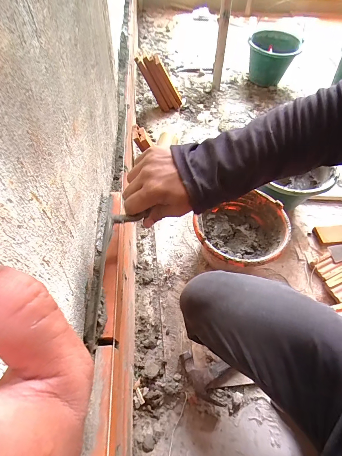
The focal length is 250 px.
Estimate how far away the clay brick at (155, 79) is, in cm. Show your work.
Edge pixels: (145, 54), (175, 111)
Physical span ≈ 27.8 cm
Apparent span = √((175 − 145)² + (111 − 54)²) = 64 px
Distance = focal length × physical span ÷ apparent span = 250 × 27.8 ÷ 64 = 108.6 cm
